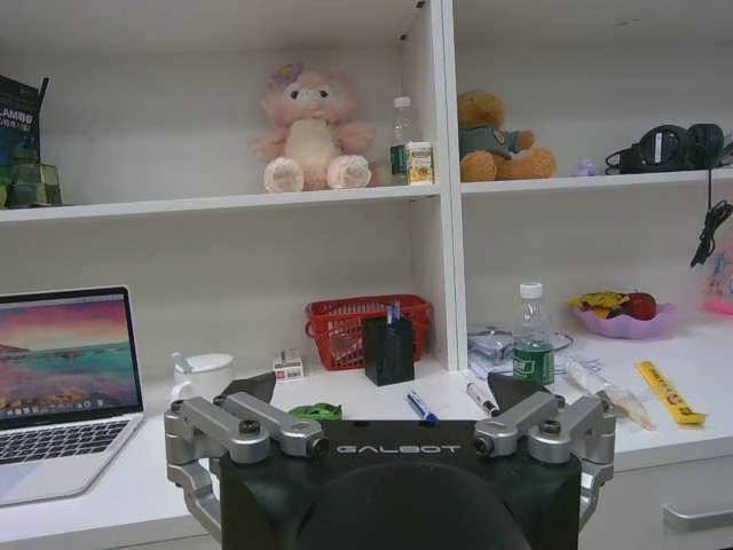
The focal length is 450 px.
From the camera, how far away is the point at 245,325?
3.340 feet

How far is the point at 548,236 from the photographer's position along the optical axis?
1.090m

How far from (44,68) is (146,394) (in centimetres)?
69.4

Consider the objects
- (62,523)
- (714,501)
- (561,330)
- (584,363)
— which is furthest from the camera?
(561,330)

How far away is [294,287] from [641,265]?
0.874 m

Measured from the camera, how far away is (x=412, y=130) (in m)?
0.883

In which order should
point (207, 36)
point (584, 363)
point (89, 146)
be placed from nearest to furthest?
1. point (584, 363)
2. point (207, 36)
3. point (89, 146)

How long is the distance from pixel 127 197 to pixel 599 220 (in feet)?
3.610

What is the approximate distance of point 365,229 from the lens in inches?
40.58

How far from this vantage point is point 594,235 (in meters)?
1.105

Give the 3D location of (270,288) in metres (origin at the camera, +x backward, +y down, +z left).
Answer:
(-1.016, 0.021, 0.203)

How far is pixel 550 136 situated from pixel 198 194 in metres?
0.825

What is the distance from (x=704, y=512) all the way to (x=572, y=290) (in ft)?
2.057

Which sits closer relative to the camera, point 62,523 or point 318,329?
point 62,523

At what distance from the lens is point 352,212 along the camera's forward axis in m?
1.022

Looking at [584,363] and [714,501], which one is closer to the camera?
[714,501]

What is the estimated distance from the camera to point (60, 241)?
947 millimetres

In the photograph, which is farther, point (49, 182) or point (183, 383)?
point (49, 182)

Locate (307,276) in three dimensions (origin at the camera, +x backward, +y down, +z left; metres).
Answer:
(-1.024, -0.004, 0.121)

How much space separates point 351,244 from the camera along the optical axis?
1.030m

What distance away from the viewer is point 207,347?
1.009 m

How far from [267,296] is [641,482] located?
0.760 metres

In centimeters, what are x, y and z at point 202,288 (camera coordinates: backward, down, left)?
(-99.6, 2.1, 35.2)
